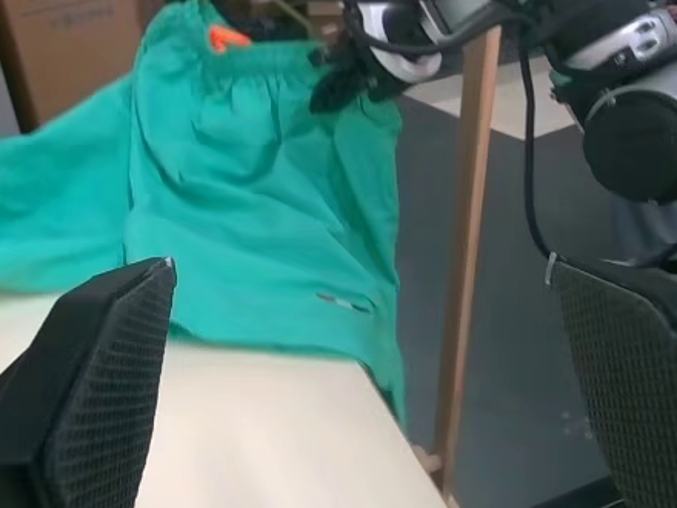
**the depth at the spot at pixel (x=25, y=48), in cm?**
103.4cm

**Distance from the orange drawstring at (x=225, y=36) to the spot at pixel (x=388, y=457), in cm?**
33.6cm

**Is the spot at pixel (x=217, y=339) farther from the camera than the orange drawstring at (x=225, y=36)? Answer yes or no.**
no

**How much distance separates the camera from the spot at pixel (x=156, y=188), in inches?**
18.2in

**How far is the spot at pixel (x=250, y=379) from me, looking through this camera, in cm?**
35.3cm

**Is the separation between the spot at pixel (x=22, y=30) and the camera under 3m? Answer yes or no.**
yes

